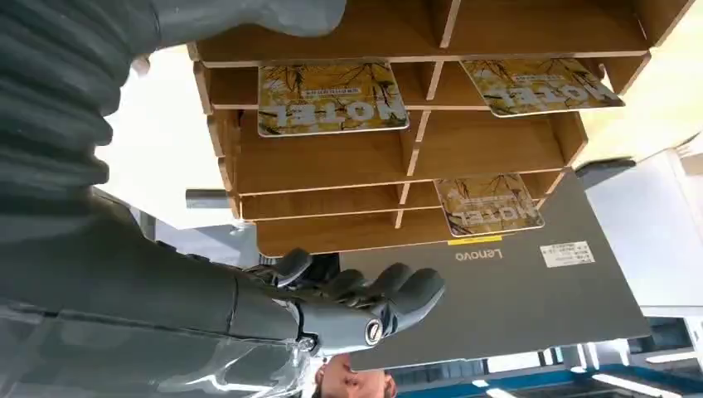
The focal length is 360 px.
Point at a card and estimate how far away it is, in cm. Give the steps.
Pixel: (335, 99)
Opposite edges: (258, 102), (400, 94)
Span in the image = √((400 - 258)² + (102 - 94)²) = 142 px
True span ≈ 5.4 cm
Depth = focal length × true span / span in the image = 360 × 5.4 / 142 = 13.7 cm
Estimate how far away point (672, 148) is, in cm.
53.8
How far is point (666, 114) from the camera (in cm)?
41.7
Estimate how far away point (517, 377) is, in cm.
523.8
